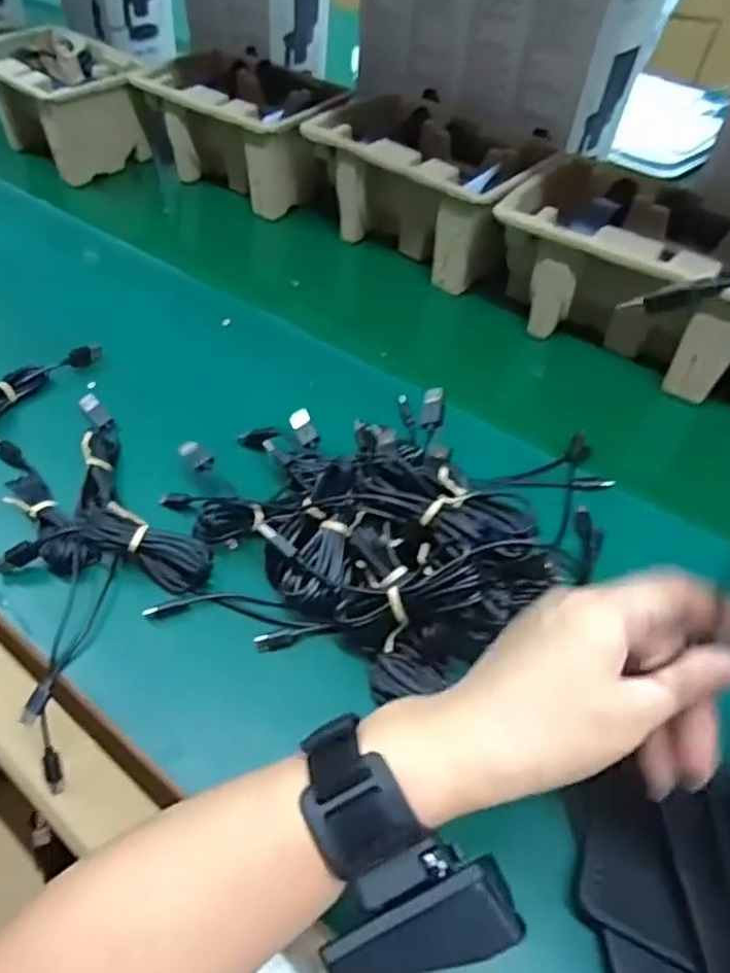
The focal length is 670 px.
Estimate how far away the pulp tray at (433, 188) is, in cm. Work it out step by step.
Edge pixels: (301, 130), (499, 228)
Physical size ≈ 22.7 cm
Size in the image = √((499 − 301)² + (228 − 130)²) = 221 px
Depth = focal length × physical size ÷ size in the image = 670 × 22.7 ÷ 221 = 68.8 cm
